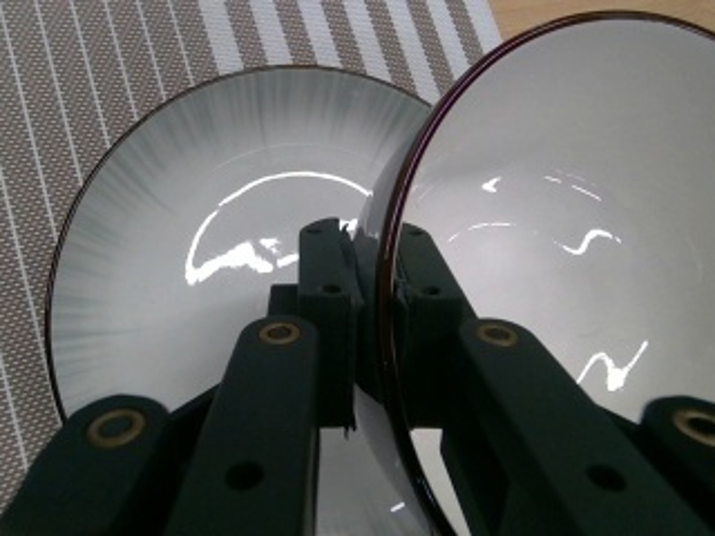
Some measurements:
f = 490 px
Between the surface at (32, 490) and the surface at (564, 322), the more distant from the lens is the surface at (564, 322).
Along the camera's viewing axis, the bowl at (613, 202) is 15.5 cm out.
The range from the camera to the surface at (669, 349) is 16.3 cm.
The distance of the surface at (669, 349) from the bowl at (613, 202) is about 5.2 cm.
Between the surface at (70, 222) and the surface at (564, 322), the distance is 16.1 cm.
